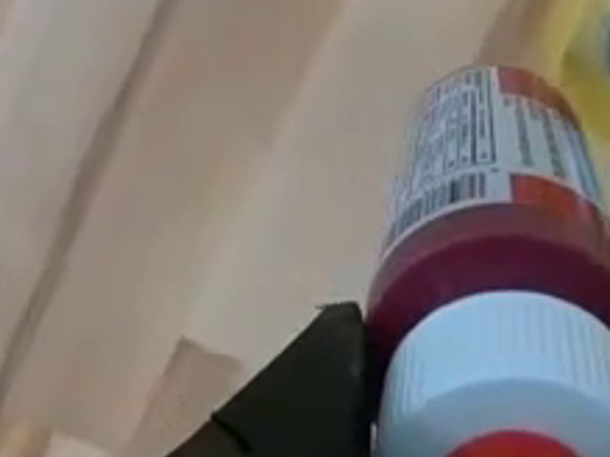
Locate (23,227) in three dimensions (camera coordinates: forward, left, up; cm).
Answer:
(30.8, 9.0, 0.1)

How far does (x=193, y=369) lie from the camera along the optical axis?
0.320 metres

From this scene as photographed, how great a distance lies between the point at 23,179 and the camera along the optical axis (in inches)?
11.93

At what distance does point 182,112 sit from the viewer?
29.1 cm

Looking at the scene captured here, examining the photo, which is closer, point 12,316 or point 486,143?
point 486,143

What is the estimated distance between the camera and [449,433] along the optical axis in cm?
8.1

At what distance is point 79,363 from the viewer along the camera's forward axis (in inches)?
12.69

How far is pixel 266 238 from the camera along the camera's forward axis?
0.991ft

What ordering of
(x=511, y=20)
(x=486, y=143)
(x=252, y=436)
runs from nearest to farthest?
(x=252, y=436)
(x=486, y=143)
(x=511, y=20)

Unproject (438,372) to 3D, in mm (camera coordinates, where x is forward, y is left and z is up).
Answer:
(84, -13, -13)

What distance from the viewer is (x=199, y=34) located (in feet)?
0.929

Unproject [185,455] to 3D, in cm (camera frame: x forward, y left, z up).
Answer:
(7.1, 0.9, -1.7)

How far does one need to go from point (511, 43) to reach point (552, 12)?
1.6 cm

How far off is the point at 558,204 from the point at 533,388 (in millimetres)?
32

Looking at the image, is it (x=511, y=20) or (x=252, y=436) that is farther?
(x=511, y=20)

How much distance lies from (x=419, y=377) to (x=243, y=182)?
21.5 centimetres

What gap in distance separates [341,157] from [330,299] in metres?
0.049

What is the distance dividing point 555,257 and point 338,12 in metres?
0.196

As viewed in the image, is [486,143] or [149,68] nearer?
[486,143]

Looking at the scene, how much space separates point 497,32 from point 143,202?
126 mm

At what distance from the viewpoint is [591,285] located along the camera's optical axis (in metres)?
0.093

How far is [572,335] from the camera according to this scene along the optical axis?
84mm

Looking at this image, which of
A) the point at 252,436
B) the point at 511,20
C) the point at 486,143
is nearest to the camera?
the point at 252,436
